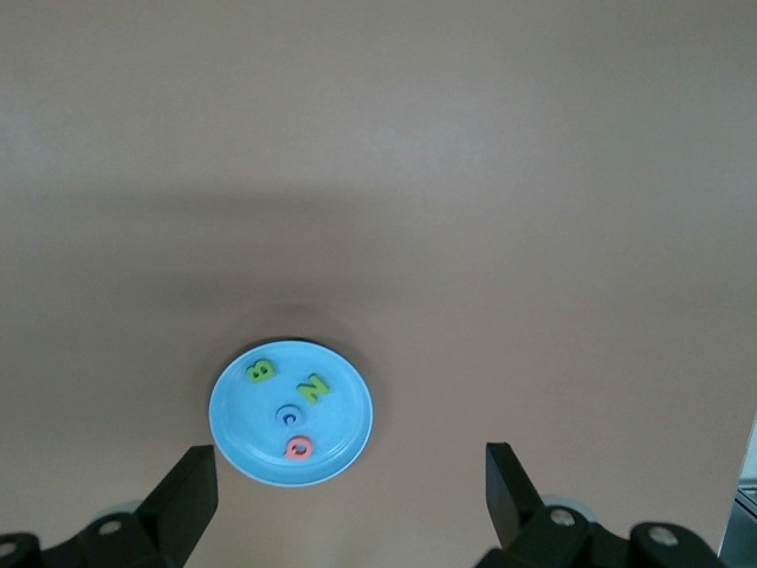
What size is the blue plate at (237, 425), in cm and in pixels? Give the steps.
True size ≈ 19.9 cm
Opposite edges: (208, 413), (373, 413)
Size in the image = 373 - 208 = 165 px
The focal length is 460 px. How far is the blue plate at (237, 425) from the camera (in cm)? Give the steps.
Distance = focal length × true size / size in the image = 460 × 19.9 / 165 = 55.5 cm
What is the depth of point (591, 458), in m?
0.630
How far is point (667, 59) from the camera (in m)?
0.513
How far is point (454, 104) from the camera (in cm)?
50.8
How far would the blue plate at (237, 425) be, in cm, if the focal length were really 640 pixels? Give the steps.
Distance = focal length × true size / size in the image = 640 × 19.9 / 165 = 77.2 cm
